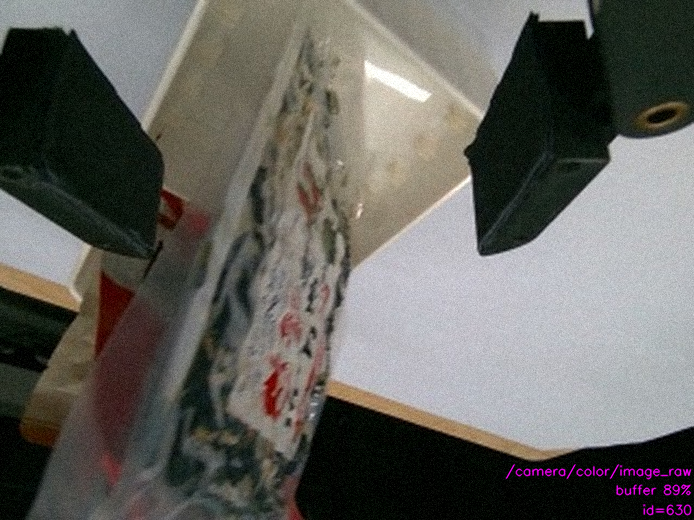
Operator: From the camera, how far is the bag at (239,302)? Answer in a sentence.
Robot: The distance from the camera to the bag at (239,302) is 137 millimetres.
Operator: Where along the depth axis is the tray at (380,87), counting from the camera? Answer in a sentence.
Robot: From the viewpoint of this photo, the tray at (380,87) is 257 millimetres away.
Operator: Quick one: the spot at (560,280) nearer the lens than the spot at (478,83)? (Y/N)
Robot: N.
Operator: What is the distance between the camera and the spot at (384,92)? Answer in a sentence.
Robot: The spot at (384,92) has a depth from the camera of 259 millimetres.
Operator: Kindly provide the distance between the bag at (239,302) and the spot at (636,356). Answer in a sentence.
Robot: The distance of the bag at (239,302) from the spot at (636,356) is about 461 millimetres.
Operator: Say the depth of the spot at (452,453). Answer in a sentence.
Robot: The range from the camera to the spot at (452,453) is 1642 millimetres.
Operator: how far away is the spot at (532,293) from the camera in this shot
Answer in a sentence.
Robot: The spot at (532,293) appears at a camera distance of 394 millimetres.
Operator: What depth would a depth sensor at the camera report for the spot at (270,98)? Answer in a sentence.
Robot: The spot at (270,98) has a depth from the camera of 151 millimetres.
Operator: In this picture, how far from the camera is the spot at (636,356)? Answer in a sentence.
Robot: The spot at (636,356) has a depth from the camera of 460 millimetres.
